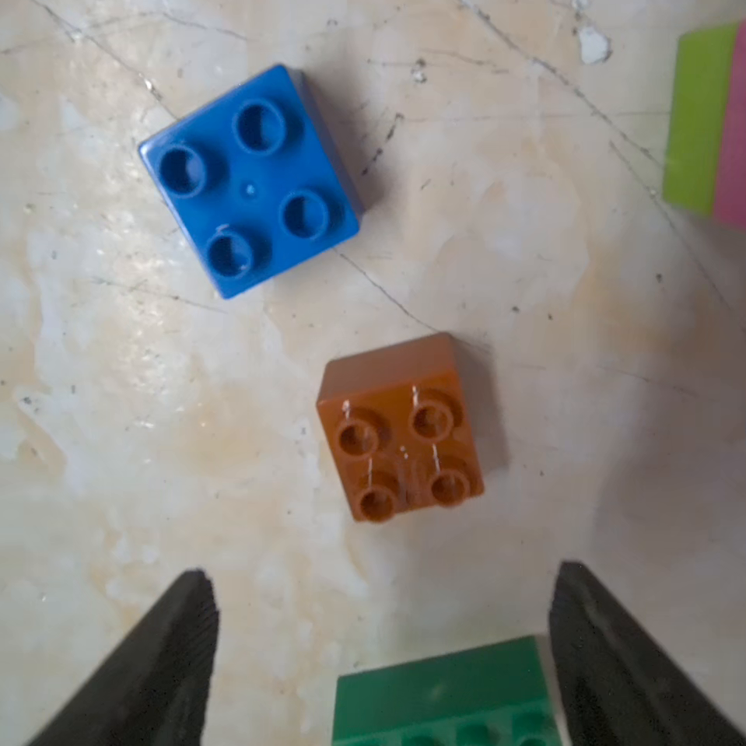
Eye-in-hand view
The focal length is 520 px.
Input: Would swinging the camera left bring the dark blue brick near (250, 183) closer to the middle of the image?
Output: yes
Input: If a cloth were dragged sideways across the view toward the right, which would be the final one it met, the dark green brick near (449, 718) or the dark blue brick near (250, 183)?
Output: the dark green brick
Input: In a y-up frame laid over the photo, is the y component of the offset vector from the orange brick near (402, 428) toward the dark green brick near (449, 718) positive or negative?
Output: negative
